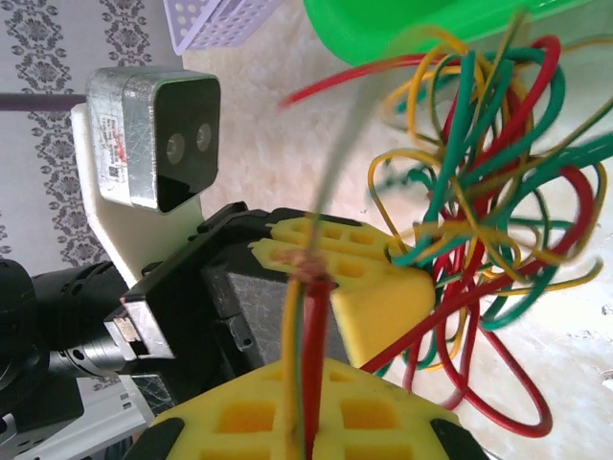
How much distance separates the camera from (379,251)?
0.141 metres

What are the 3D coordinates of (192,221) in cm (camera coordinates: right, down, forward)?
(-5.0, -0.5, 16.6)

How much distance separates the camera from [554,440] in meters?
0.250

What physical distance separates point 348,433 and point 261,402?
19mm

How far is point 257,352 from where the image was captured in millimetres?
132

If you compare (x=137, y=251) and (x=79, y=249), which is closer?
(x=137, y=251)

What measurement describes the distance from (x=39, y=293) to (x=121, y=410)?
11.22 inches

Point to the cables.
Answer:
(479,220)

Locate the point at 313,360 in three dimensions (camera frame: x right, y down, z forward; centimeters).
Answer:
(0.1, 2.3, 6.7)

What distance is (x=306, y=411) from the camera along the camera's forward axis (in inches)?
2.69

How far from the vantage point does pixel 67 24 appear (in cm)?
59.5

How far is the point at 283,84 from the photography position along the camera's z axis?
0.418 m

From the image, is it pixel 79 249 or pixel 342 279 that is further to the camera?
pixel 79 249

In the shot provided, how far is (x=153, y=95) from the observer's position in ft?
0.364

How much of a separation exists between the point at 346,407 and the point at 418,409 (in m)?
0.013

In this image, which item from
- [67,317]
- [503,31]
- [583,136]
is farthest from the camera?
[583,136]

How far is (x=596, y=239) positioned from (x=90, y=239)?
2.346ft

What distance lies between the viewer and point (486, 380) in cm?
28.4
